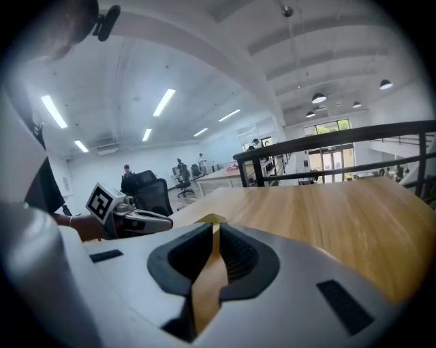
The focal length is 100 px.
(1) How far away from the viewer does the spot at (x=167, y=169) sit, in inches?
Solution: 219.3 inches
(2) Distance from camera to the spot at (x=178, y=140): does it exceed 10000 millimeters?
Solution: no
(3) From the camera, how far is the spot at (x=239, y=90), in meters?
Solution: 3.444 meters
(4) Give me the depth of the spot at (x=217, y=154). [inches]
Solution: 245.9 inches
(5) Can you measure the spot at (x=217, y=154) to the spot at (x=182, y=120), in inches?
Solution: 110.5 inches
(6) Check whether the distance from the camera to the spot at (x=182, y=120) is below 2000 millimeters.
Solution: no
